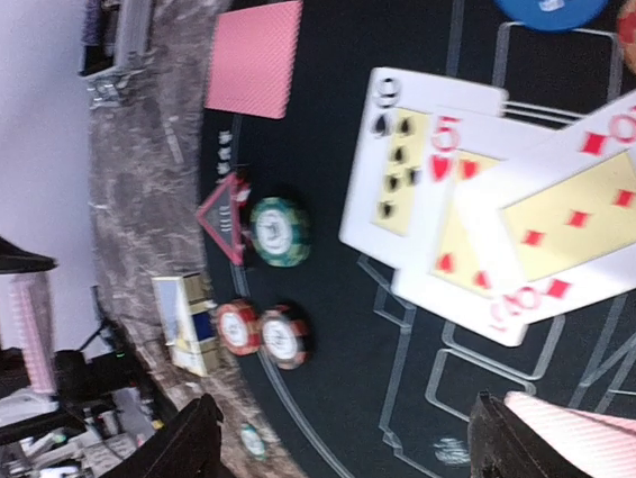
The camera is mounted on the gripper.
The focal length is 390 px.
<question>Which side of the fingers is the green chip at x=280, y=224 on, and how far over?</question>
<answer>Looks like 3.6 centimetres to the left.</answer>
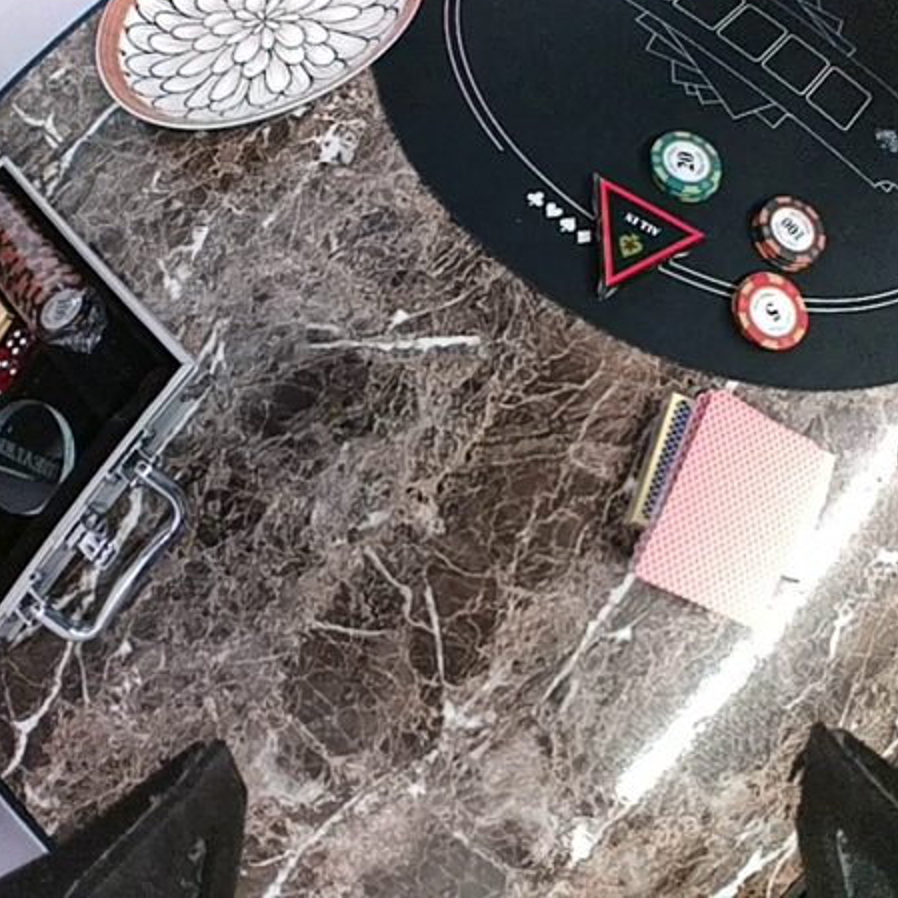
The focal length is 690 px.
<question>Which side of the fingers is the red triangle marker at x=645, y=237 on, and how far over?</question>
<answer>Looks like 6.7 centimetres to the right.</answer>
